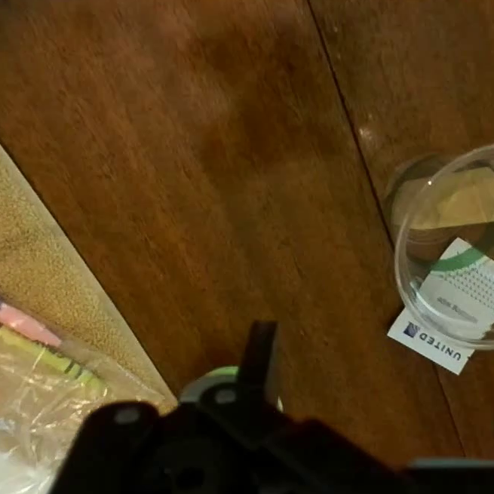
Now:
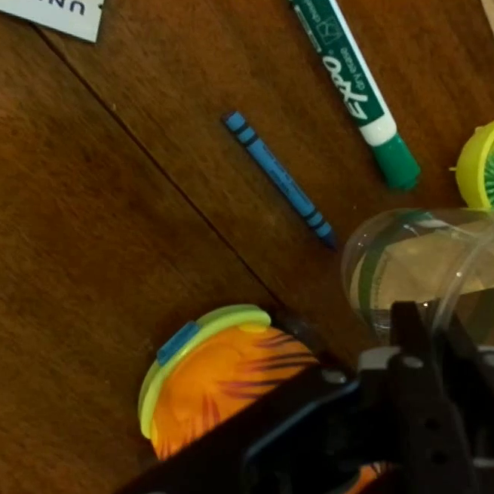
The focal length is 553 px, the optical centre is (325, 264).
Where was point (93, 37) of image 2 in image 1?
[457, 371]
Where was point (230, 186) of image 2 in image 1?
[488, 449]
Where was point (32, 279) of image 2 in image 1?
hidden
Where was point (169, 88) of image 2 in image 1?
[481, 396]
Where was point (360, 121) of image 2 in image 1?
out of view
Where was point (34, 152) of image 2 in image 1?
[401, 413]
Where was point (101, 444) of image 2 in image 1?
out of view
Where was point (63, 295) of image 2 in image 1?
hidden
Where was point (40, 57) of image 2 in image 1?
[426, 372]
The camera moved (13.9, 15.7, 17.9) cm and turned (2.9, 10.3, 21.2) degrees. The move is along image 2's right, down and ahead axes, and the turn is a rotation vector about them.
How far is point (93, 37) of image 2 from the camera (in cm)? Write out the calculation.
Same point in image 1: (457, 371)
Lens distortion: small
With the camera's turn undone = (457, 371) rotated by (-2.9, -10.3, -21.2) degrees = (392, 360)
Shift in y = 360 - 37 = 323 px
Pixels from centre = 360 - 264 = 96 px
Depth = (focal length * move down - pixels from centre * move ahead) / shift = (553 * 15.7 - 96 * 17.9) / 323 = (8682.1 - 1718.4) / 323 = 6963.7 / 323 = 21.6 cm
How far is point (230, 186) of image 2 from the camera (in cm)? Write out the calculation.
Same point in image 1: (488, 449)
Lens distortion: small
With the camera's turn undone = (488, 449) rotated by (-2.9, -10.3, -21.2) degrees = (446, 419)
Shift in y = 419 - 186 = 233 px
Pixels from centre = 419 - 264 = 155 px
Depth = (focal length * move down - pixels from centre * move ahead) / shift = (553 * 15.7 - 155 * 17.9) / 233 = (8682.1 - 2774.5) / 233 = 5907.6 / 233 = 25.4 cm
